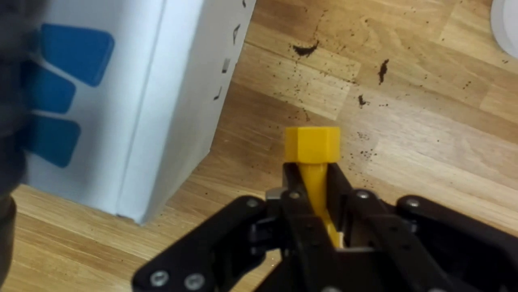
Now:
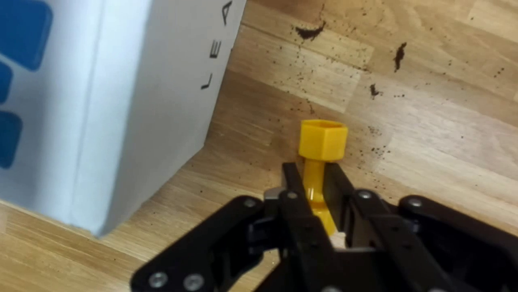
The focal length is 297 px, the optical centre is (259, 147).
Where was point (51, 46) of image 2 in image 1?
[112, 67]
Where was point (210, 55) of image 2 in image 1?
[222, 71]
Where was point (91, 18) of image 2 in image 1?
[147, 46]
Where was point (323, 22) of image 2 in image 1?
[317, 41]
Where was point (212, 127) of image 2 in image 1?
[217, 134]
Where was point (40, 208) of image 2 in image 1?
[90, 200]
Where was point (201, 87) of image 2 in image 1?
[214, 99]
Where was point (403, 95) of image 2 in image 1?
[386, 105]
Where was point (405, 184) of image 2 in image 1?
[390, 183]
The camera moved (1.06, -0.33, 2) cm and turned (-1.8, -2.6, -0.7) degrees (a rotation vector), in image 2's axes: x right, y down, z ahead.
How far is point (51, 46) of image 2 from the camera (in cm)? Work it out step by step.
Match in image 1: (112, 67)
Lens distortion: small
Corrected for the turn = (112, 67) rotated by (1.8, 2.6, 0.7) degrees = (128, 57)
Disparity in x = 128 - 51 = 77 px
Pixels from centre = 128 - 259 = -131 px
Depth = (focal length * move right - pixels from centre * move ahead) / disparity = (297 * 1.06 - (-131) * 2) / 77 = (314.82 - (-262)) / 77 = 576.82 / 77 = 7.5 cm
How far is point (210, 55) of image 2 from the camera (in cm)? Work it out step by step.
Match in image 1: (222, 71)
Lens distortion: small
Corrected for the turn = (222, 71) rotated by (1.8, 2.6, 0.7) degrees = (236, 61)
Disparity in x = 236 - 210 = 26 px
Pixels from centre = 236 - 259 = -23 px
Depth = (focal length * move right - pixels from centre * move ahead) / disparity = (297 * 1.06 - (-23) * 2) / 26 = (314.82 - (-46)) / 26 = 360.82 / 26 = 13.9 cm
